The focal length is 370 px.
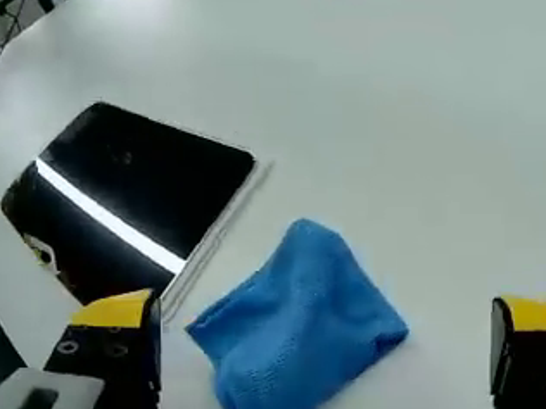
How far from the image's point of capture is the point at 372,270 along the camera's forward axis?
0.202 metres

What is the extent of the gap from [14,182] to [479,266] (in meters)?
0.405

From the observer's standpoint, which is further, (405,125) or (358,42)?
(358,42)

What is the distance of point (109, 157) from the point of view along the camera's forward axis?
29.6 centimetres

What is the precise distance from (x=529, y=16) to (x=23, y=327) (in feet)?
2.030

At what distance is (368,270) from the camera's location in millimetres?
203

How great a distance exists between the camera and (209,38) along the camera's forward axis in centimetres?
40.1

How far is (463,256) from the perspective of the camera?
0.194m

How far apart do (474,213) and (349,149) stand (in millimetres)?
100

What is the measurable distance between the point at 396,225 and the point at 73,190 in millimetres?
257

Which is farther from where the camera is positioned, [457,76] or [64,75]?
[64,75]

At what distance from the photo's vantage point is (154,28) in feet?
1.497

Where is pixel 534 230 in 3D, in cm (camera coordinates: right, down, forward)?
(16.4, 2.4, 18.9)

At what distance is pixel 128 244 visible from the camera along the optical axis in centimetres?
23.9

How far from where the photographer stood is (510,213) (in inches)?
7.89

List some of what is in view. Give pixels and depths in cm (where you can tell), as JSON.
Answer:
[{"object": "white table", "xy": [460, 64], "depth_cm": 29.6}, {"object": "blue cleaning cloth", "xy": [296, 327]}, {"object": "mirror", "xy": [132, 188]}]

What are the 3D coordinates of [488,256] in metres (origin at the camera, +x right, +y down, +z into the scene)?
(0.126, 0.036, 0.189)
